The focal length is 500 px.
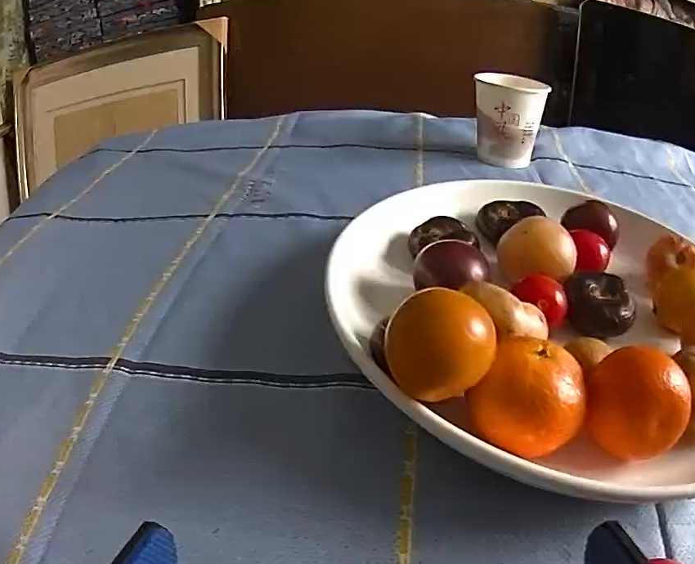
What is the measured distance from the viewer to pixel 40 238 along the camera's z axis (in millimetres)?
369

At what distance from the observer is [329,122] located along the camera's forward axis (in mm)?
564

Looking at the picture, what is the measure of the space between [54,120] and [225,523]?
1.418 m

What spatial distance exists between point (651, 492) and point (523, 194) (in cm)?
24.7

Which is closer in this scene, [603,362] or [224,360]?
[603,362]

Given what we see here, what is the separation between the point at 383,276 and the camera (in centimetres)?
27.9

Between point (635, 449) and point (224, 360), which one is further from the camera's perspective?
point (224, 360)

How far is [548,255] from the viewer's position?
260 mm

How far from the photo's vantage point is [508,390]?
0.165m

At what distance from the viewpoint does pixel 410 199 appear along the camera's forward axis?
0.314 meters

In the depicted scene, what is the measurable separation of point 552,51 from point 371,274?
3.791ft

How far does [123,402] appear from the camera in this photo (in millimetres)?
224

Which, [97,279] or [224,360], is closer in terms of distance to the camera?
[224,360]

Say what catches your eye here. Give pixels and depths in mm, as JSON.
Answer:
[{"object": "white plate", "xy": [360, 296], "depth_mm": 248}, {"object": "paper cup", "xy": [510, 116], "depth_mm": 436}]

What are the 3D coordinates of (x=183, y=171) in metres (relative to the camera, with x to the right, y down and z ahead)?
(-0.160, -0.114, 0.470)

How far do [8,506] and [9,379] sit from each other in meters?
0.091

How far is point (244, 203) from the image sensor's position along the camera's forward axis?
1.305ft

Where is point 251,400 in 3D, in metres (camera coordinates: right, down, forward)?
(-0.045, 0.053, 0.224)
